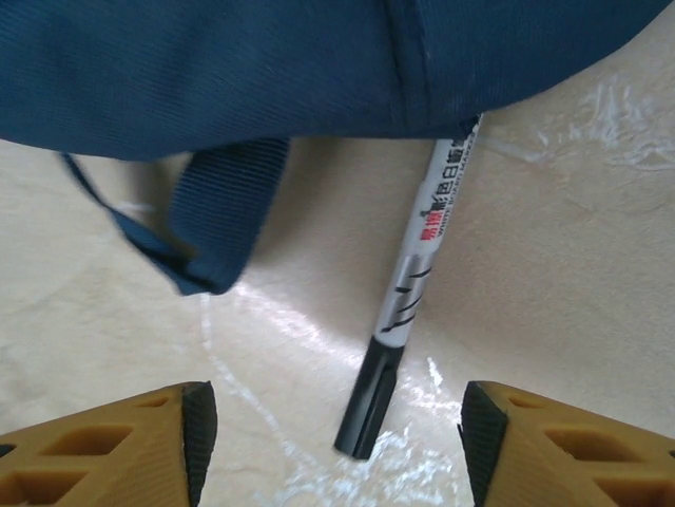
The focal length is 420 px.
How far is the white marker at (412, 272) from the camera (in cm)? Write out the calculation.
True size ≈ 9.9 cm
Edge pixels: (351, 456), (456, 140)
Size in the image = √((456 - 351)² + (456 - 140)²) = 333 px
Depth = focal length · true size / size in the image = 420 · 9.9 / 333 = 12.5 cm
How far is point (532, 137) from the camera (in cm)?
11.2
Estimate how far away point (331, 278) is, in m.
0.133
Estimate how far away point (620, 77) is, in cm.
10.5
